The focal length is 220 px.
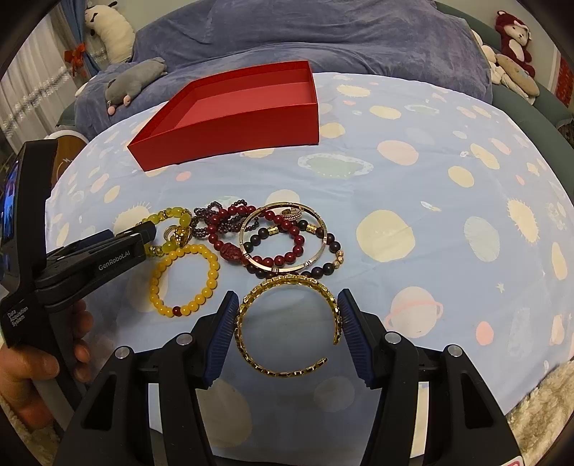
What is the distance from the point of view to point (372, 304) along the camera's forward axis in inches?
5.24

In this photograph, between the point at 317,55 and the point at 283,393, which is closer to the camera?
the point at 283,393

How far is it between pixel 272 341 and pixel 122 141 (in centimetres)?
50.4

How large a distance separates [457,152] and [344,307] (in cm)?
25.5

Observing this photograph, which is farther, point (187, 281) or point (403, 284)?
point (187, 281)

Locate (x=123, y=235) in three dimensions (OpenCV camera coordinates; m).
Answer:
(-0.116, -0.004, 0.125)

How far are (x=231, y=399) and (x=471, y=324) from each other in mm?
171

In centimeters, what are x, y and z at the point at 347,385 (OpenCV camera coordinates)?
(3.6, 8.6, 10.9)

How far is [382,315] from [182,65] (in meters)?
1.592

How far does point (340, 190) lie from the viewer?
0.187 meters

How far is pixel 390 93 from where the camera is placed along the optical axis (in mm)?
301

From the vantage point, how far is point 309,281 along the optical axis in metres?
0.129

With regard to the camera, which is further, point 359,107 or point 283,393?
point 359,107

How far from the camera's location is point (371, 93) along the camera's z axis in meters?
0.303

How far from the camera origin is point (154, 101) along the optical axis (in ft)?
2.419

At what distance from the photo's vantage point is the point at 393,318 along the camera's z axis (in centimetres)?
12.6

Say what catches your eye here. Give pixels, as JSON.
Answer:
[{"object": "open gold chain-link bangle", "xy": [287, 322]}]

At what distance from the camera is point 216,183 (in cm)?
21.3
